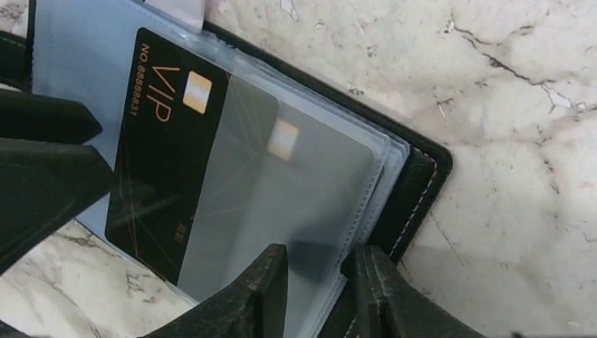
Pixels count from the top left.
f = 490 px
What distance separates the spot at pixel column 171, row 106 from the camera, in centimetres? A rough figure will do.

The depth is 16 cm.

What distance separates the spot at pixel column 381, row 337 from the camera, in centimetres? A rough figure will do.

The depth is 9 cm.

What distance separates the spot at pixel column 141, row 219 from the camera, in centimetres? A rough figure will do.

The depth is 18 cm.

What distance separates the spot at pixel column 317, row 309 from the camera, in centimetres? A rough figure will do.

The depth is 16 cm.

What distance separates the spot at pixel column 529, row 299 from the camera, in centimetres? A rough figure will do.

The depth is 13 cm.

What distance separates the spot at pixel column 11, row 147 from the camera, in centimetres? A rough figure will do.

The depth is 13 cm.

